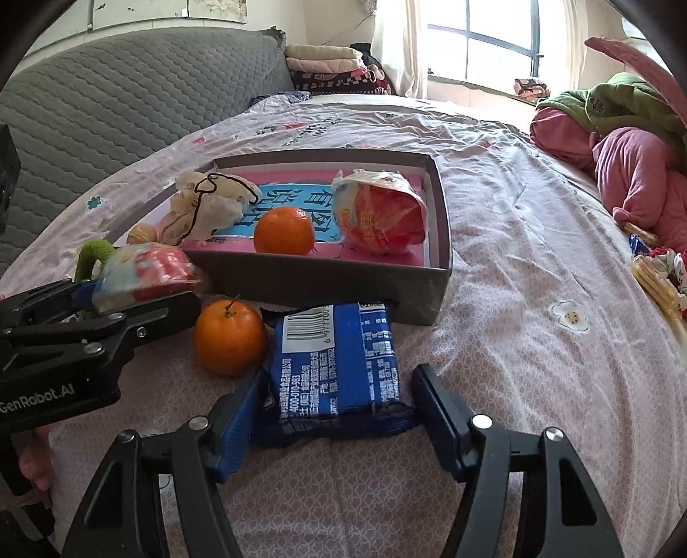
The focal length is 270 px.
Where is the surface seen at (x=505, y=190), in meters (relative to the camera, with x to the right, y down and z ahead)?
(0.206, -0.117, 0.286)

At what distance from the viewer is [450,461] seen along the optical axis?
2.38 inches

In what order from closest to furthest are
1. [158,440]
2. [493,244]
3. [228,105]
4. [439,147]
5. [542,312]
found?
[158,440] < [542,312] < [493,244] < [439,147] < [228,105]

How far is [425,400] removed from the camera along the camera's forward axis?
3.50 inches

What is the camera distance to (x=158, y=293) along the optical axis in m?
0.11

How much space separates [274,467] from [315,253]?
0.13 m

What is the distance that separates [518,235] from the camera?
0.20m

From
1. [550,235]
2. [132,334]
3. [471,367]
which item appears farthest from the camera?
[550,235]

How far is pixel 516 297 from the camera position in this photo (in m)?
0.15

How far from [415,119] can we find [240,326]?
0.64 metres

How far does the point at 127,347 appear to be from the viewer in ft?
0.26

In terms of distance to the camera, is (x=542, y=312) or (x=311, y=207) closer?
(x=542, y=312)

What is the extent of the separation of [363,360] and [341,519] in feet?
0.21

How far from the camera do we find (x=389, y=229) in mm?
143

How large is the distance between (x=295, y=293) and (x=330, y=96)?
5.384ft

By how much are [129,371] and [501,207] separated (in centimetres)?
35.3

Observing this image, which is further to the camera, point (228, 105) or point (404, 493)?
point (228, 105)

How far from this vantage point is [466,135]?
498 millimetres

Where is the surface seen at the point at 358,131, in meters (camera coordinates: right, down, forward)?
(0.030, -0.300, 0.486)

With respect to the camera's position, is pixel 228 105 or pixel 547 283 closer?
pixel 547 283

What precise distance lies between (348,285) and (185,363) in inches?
3.83

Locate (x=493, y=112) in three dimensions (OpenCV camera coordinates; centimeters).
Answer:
(149.5, -171.9, 200.0)

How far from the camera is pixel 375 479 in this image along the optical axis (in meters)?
0.08
